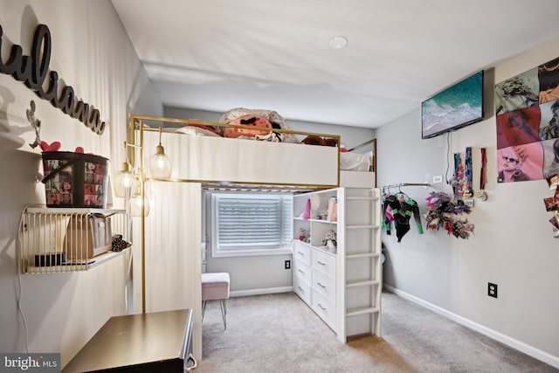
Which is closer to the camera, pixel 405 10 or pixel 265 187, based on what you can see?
pixel 405 10

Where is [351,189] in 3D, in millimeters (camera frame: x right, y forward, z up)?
(735, 2578, -36)

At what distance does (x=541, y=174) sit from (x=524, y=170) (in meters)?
0.13

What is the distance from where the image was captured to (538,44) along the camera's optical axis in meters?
2.16

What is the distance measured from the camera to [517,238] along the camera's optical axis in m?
2.34

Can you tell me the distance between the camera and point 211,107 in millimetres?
3570

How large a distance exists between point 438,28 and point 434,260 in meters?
2.60

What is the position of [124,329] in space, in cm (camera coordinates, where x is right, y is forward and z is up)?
(-80, 130, -74)

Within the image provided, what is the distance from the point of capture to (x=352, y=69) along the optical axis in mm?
2539

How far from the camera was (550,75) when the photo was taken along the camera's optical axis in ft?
6.88

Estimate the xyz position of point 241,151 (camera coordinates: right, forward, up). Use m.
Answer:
(-0.32, 2.15, 0.30)

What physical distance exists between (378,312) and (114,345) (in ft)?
7.62

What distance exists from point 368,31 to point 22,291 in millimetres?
2458

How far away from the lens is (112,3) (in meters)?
1.69

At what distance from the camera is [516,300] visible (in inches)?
91.8

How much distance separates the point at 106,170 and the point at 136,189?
100 centimetres

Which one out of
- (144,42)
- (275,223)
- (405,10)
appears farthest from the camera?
(275,223)

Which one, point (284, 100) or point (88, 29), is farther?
point (284, 100)

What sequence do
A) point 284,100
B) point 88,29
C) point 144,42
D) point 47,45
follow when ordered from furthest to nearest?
point 284,100
point 144,42
point 88,29
point 47,45

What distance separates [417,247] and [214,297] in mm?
2707

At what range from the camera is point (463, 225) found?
9.20 feet

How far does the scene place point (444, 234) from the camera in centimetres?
309

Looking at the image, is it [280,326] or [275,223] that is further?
[275,223]
